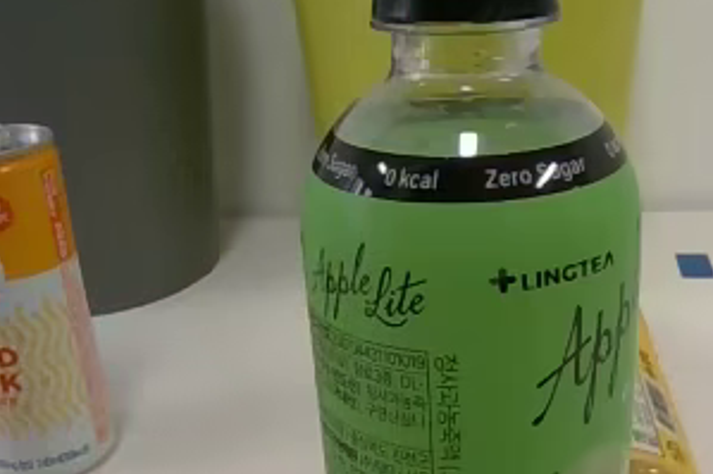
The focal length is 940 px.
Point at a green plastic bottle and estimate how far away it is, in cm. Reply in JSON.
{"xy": [470, 260], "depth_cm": 14.9}
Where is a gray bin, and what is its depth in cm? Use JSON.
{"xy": [89, 5], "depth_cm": 45.1}
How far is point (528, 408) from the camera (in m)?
0.161
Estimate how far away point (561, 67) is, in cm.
44.0
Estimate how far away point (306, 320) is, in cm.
50.3
